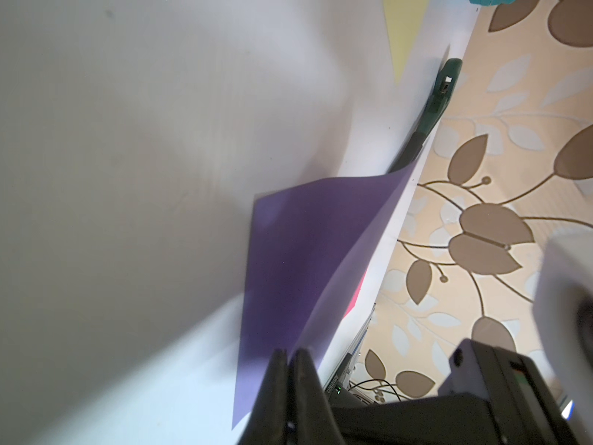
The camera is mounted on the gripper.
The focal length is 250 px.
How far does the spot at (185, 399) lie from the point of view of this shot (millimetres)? I'd estimate 105mm.
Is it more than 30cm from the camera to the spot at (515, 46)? Yep.
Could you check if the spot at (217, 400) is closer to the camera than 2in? Nope.
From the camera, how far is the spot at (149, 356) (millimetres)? I'd say 81mm.
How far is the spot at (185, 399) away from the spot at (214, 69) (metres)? It's about 0.119m.
